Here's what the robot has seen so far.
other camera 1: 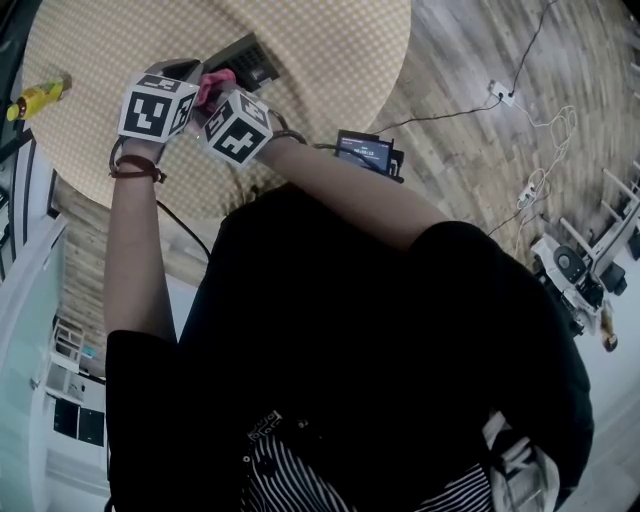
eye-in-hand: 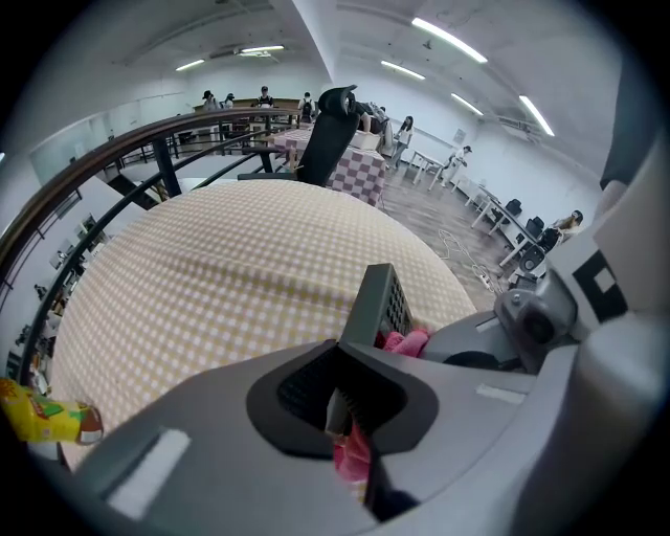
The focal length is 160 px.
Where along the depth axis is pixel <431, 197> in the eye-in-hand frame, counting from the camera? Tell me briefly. That's 342.9cm.
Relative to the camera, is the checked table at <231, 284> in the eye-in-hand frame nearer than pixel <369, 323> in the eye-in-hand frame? No.
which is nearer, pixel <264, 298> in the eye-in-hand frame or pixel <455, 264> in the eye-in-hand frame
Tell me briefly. The closer one is pixel <264, 298> in the eye-in-hand frame.
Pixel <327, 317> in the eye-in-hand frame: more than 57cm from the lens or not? No.
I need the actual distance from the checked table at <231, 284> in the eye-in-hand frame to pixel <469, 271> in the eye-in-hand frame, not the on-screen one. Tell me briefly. My estimate is 277.4cm.
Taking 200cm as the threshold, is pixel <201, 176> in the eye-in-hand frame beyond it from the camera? Yes.
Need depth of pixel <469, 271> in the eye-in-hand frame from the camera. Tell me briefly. I'd estimate 194.4cm.
